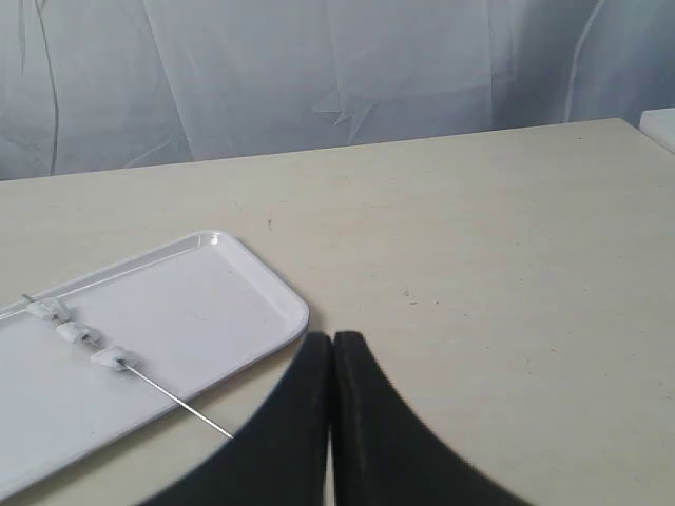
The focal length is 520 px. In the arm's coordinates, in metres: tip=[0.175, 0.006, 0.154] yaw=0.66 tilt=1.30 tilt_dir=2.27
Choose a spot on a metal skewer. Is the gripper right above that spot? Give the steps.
Metal skewer: pixel (132, 369)
Going straight down, the gripper lands: below the picture
Error right in the picture ≈ -0.164 m
Error up in the picture ≈ 0.164 m
Picture right, in the arm's axes = (cos(yaw), sin(yaw)) = (cos(0.66), sin(0.66)) = (0.790, 0.613)
Picture up, in the arm's axes = (-sin(yaw), cos(yaw)) = (-0.613, 0.790)
Move = error right × picture right + error up × picture up = -0.164 × (0.790, 0.613) + 0.164 × (-0.613, 0.790) = (-0.230, 0.029) m
New position = tip + move = (0.175, 0.006) + (-0.230, 0.029) = (-0.055, 0.035) m
Distance to move = √((-0.230)² + 0.029²) = 0.232 m
Lined up (within 0.02 m)? 0.232 ≥ 0.02, so no
